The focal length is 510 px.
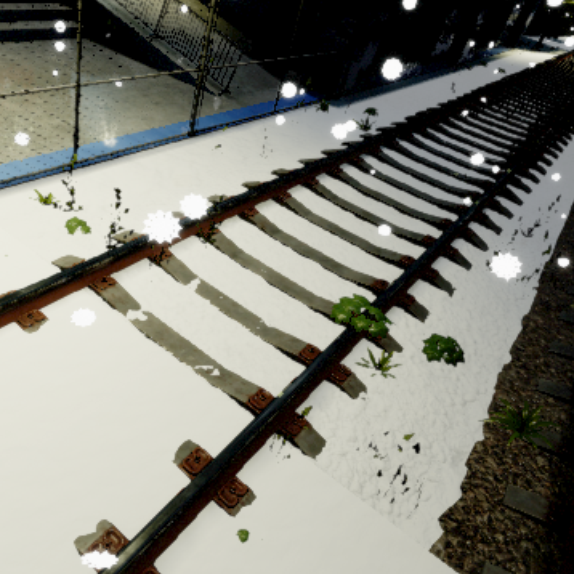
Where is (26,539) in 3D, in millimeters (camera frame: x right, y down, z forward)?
(-1432, 1383, 2681)

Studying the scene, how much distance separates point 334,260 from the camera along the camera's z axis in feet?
19.7

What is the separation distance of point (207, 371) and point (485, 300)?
12.0ft

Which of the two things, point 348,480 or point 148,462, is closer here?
point 148,462

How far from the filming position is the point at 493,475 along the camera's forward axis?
424 cm

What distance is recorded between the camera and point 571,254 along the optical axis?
26.7 feet

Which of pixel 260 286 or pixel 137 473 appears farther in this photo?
pixel 260 286

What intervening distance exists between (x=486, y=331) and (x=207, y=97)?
6872 millimetres

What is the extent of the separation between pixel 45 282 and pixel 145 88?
257 inches

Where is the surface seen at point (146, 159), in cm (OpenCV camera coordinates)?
(-202, -182, 708)

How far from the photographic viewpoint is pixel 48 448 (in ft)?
10.3

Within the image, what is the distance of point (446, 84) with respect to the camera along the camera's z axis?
1650 cm

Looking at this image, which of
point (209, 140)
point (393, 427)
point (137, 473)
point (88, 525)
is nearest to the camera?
point (88, 525)

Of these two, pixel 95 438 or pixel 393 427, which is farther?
pixel 393 427

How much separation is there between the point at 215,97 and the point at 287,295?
20.5ft

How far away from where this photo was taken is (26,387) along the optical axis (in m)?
3.41

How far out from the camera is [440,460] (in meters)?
4.21

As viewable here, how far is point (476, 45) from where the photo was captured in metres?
24.4

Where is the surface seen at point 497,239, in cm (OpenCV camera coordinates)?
(292, -68, 770)

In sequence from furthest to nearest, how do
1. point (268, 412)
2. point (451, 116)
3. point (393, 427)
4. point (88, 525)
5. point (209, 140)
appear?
point (451, 116) > point (209, 140) > point (393, 427) > point (268, 412) > point (88, 525)

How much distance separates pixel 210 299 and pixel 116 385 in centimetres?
142

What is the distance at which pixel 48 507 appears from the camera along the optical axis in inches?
112

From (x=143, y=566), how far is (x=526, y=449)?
3251mm
